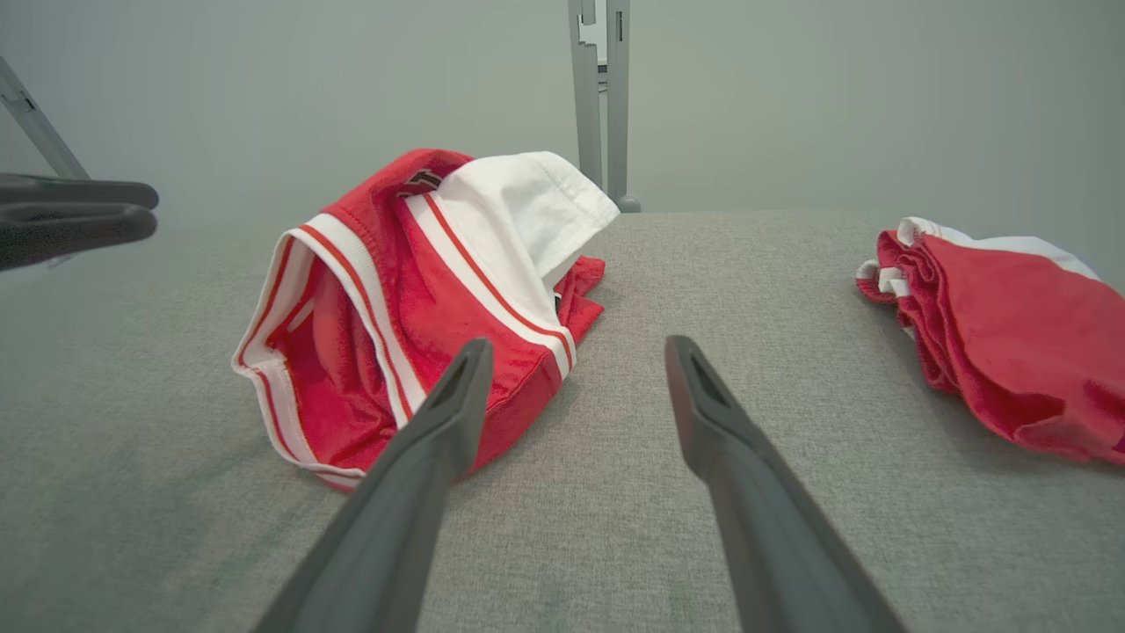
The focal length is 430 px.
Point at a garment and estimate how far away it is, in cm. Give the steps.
Pixel: (396, 263)
Endpoints: (280, 237), (563, 381)
Apparent size = √((563 - 280)² + (381 - 237)²) = 318 px
Actual size ≈ 15.1 cm
Distance from the camera = focal length · actual size / apparent size = 430 · 15.1 / 318 = 20.4 cm
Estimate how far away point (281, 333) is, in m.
0.235
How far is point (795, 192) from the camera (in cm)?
70.4
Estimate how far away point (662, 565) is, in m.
0.179
